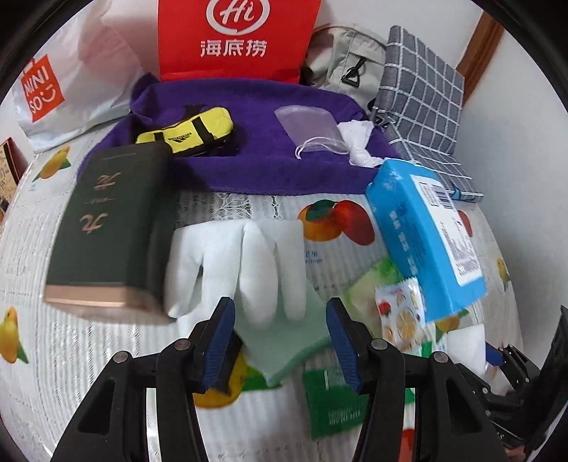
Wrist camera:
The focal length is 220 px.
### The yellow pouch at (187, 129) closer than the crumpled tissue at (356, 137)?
yes

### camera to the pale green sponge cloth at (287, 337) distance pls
14.5 cm

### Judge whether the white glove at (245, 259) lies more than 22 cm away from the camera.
no

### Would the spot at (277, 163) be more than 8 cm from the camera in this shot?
yes

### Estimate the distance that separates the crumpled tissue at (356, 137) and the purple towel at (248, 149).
14.1 cm

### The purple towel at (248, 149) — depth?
22.4 cm

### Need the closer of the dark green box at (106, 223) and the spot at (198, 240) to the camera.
the dark green box at (106, 223)

